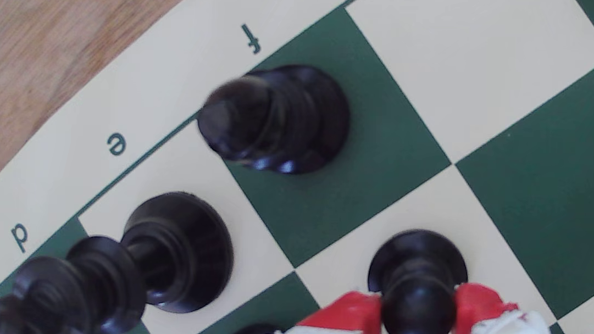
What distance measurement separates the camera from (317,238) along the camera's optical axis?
0.438ft

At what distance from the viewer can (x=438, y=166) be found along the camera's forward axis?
0.13 metres

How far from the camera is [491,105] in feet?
0.41

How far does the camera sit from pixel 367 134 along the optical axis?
130 millimetres

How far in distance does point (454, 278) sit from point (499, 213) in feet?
0.05

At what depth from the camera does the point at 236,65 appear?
135 mm

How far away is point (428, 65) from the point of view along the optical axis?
12.6 cm

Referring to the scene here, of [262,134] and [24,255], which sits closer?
[262,134]

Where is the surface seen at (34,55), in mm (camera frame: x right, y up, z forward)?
(-65, 27, 149)

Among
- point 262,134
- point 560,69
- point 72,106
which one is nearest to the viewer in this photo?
point 262,134

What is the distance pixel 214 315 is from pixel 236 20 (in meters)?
0.06

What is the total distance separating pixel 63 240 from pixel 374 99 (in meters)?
0.08

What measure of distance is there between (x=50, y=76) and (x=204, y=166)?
46 mm

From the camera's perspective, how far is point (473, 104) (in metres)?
0.12

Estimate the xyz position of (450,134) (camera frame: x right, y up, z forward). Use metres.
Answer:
(0.029, 0.006, 0.126)

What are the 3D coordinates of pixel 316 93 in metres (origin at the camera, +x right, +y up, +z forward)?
(0.003, 0.013, 0.122)

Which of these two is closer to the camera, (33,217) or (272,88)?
(272,88)

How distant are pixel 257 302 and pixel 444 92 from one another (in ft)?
0.19

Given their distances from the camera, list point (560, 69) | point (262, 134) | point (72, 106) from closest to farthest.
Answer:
point (262, 134) → point (560, 69) → point (72, 106)

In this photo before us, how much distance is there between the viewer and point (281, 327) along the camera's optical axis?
0.14 m

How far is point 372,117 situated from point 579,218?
4.5cm

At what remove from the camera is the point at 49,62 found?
148mm
